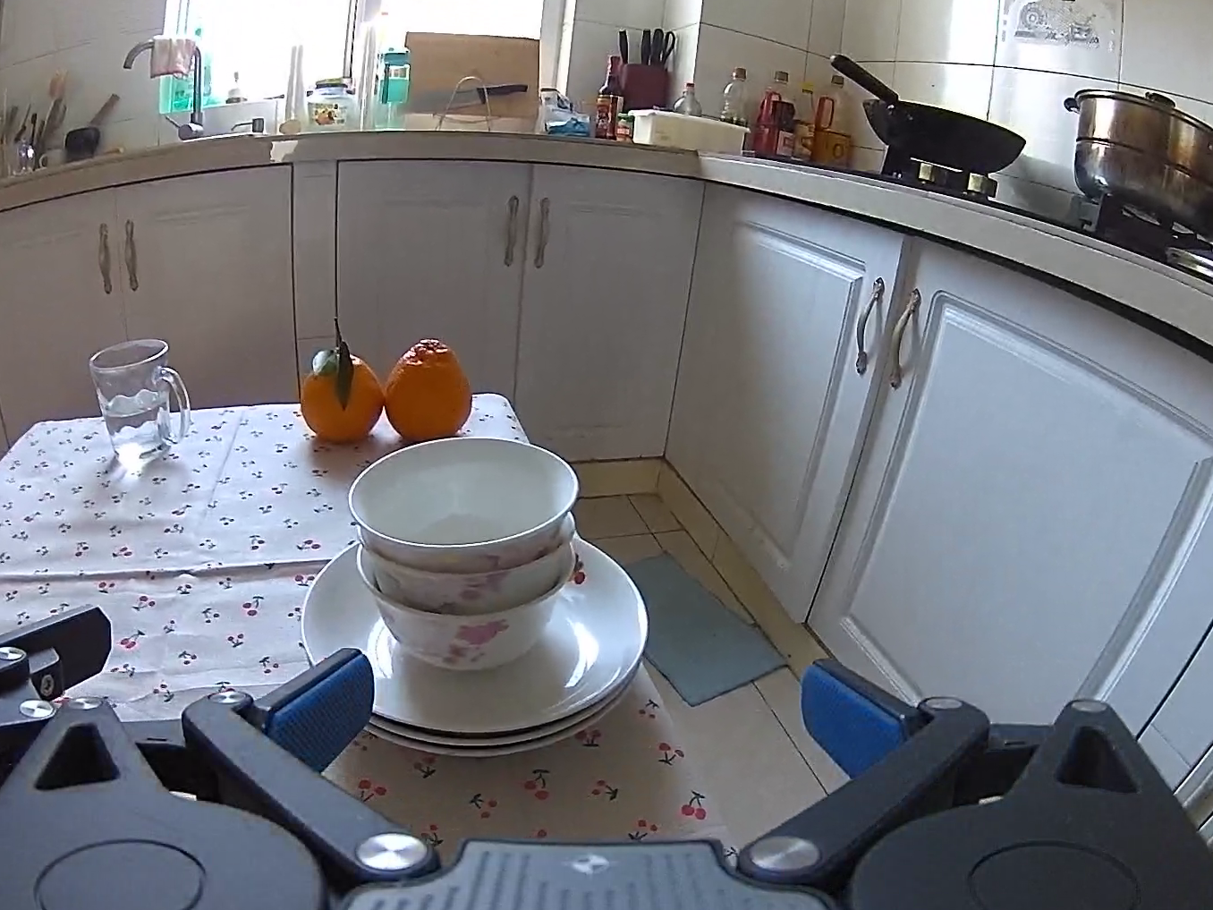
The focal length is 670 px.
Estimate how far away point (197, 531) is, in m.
0.434
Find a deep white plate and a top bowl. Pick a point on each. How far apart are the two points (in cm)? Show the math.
Deep white plate: pixel (595, 636), depth ≈ 35.7 cm
Top bowl: pixel (461, 503), depth ≈ 33.9 cm
Gap in the image plane ≈ 10.0 cm
Depth gap = 35.7 - 33.9 = 1.8 cm
Distance = √(gap in the image plane² + depth gap²) = √(10.0² + 1.8²) = 10.2 cm
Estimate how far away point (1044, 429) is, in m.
0.620
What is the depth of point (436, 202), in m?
1.155
